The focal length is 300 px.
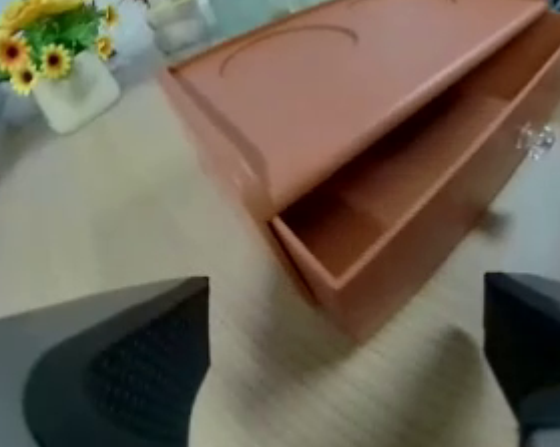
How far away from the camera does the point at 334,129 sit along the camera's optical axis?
0.108 meters

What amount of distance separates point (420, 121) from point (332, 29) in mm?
91

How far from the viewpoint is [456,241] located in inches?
5.31

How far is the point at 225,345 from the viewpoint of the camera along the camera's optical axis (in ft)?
0.492

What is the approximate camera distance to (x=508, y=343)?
66mm

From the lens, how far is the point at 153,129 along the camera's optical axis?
291 mm

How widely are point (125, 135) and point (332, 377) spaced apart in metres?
0.291

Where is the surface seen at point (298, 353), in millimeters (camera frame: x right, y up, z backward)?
(7, -59, -139)

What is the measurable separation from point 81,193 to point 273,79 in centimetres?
21.3

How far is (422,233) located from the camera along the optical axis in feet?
0.318

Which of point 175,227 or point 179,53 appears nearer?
point 175,227

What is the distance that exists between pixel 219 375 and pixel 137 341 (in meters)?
0.095

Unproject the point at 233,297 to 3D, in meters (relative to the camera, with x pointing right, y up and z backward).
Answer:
(-0.024, -0.038, -0.164)

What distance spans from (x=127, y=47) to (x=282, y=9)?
1.075 ft

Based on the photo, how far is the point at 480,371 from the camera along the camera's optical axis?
10.9cm

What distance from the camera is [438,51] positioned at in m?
0.119

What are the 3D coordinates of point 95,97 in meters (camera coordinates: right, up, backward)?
(-0.236, 0.141, -0.341)

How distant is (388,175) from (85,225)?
226 mm

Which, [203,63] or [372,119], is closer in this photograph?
[372,119]

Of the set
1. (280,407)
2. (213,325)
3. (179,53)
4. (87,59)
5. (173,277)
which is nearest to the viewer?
(280,407)

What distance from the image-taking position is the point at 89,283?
196mm

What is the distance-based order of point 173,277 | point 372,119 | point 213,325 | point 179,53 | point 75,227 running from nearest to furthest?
point 372,119 < point 213,325 < point 173,277 < point 75,227 < point 179,53

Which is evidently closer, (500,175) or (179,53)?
(500,175)
